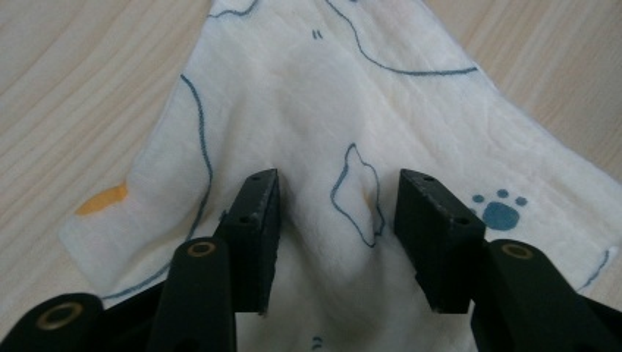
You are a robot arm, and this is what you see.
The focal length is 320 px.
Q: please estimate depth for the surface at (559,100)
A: 12.6 centimetres.
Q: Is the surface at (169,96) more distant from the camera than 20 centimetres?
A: No.
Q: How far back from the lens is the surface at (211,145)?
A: 11.9 centimetres.
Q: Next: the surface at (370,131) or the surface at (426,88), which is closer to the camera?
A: The surface at (370,131).
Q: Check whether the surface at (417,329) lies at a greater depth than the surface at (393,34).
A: No.
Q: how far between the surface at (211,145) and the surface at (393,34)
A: 8.6 centimetres.
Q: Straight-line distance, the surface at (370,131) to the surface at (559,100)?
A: 8.6 centimetres.
